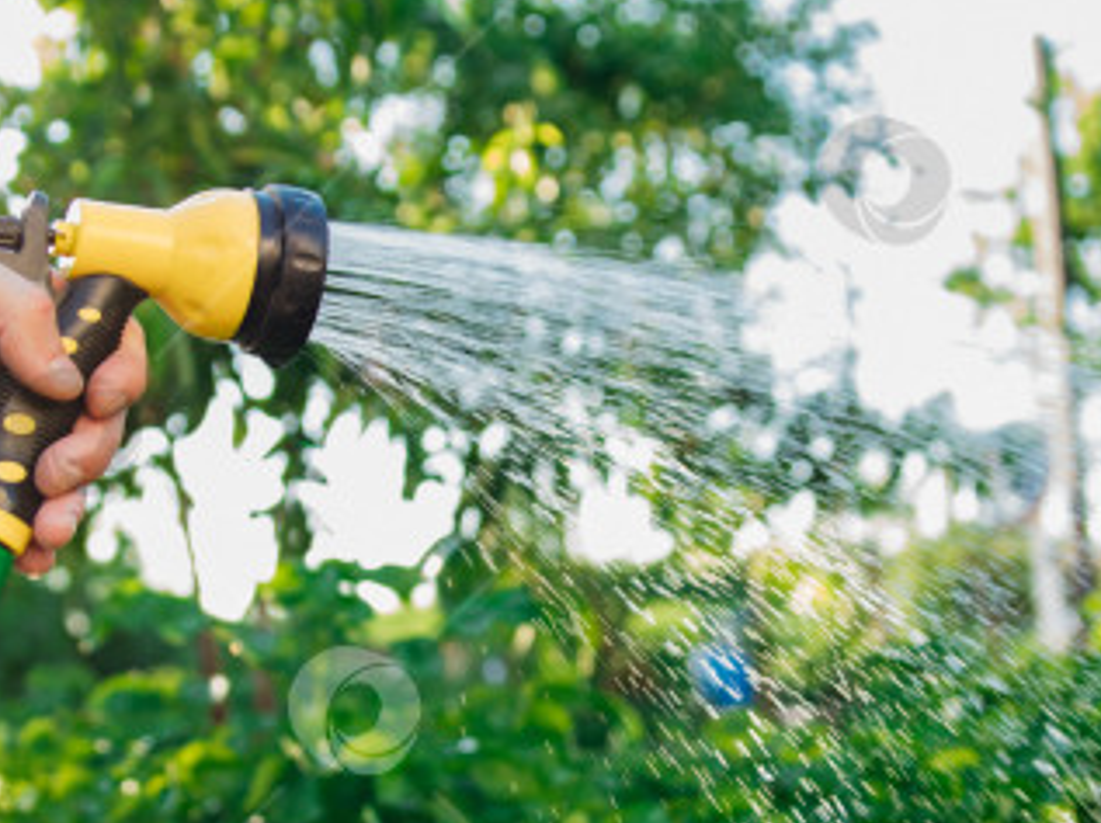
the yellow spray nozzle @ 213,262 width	52 millimetres
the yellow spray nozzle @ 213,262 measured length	98 millimetres
